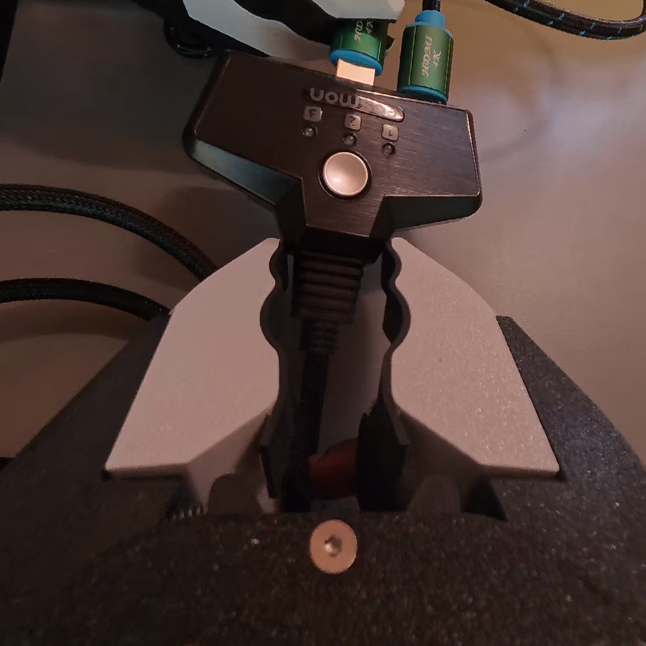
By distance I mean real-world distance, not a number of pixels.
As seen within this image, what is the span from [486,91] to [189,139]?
0.525 ft

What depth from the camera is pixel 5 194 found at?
0.111 m

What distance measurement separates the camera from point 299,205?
117 millimetres

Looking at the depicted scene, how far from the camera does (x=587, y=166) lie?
17.9cm

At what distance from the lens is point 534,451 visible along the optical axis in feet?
0.223

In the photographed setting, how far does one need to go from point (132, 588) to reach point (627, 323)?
185mm

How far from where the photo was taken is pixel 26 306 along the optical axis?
0.155m

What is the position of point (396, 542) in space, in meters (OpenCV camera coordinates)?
(0.009, 0.027, 0.055)

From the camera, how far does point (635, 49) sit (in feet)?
0.660

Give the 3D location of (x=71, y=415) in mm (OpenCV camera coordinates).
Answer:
(-43, 15, 75)

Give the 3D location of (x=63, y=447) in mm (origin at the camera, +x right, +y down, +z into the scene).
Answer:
(-42, 19, 70)

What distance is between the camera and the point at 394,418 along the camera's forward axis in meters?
0.074

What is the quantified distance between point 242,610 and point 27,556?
3.1cm

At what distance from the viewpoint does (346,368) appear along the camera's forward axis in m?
0.153

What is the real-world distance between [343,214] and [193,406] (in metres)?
0.069

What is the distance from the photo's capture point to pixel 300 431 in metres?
0.130

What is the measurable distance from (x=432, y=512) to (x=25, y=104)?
23.1 centimetres
